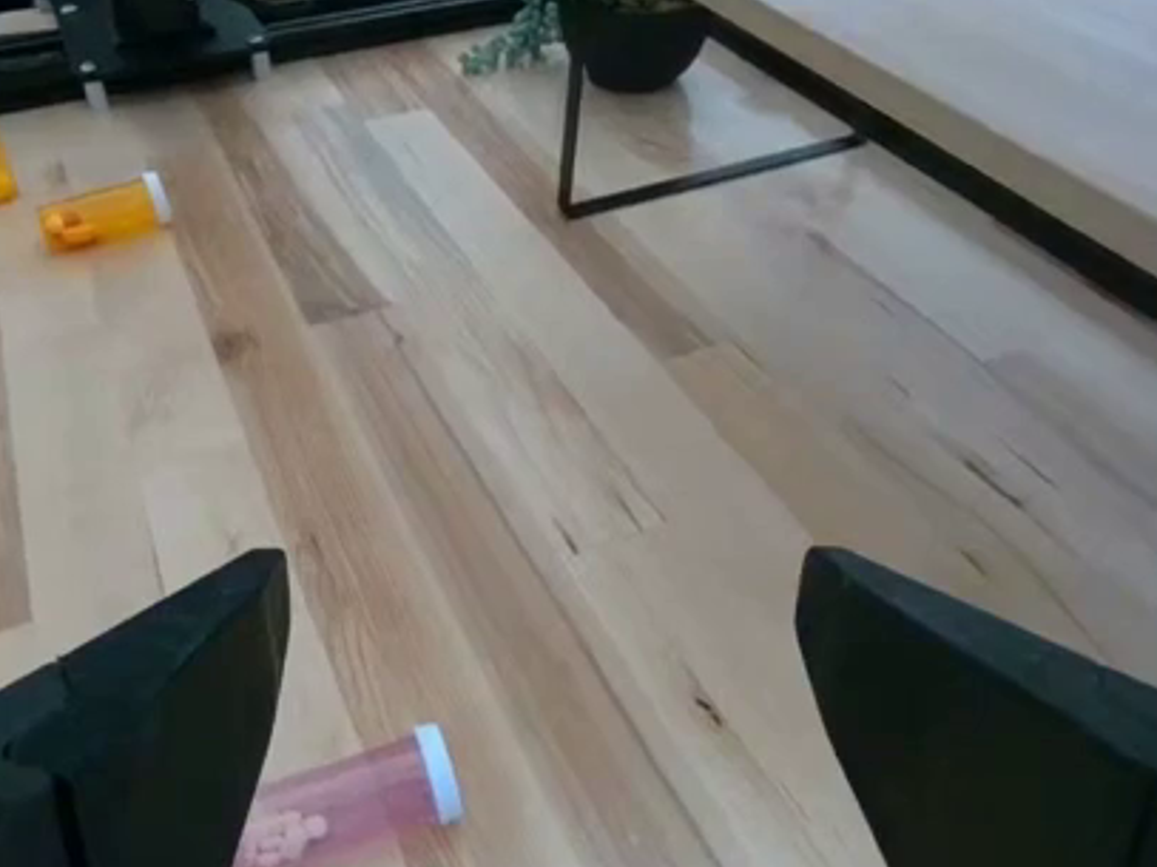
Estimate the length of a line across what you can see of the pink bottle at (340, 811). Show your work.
Physical span ≈ 2.4 cm
Edge pixels: (326, 765), (352, 849)
Span in the image = √((352 - 326)² + (849 - 765)²) = 88 px
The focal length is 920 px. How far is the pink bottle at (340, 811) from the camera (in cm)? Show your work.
Depth = focal length × physical span / span in the image = 920 × 2.4 / 88 = 25.1 cm
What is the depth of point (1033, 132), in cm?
24.1
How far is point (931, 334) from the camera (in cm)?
41.5
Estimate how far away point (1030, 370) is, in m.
0.395
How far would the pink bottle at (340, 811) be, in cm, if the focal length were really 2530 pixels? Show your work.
Depth = focal length × physical span / span in the image = 2530 × 2.4 / 88 = 69.0 cm
